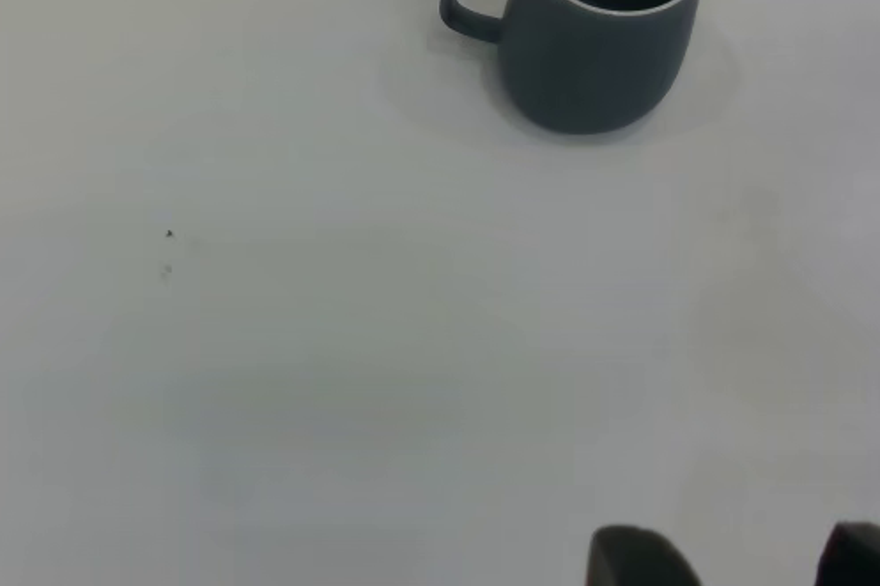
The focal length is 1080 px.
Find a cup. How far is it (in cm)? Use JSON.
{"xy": [590, 34], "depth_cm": 50.9}
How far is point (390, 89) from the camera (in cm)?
58.7
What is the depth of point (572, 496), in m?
0.481
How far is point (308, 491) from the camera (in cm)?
48.4
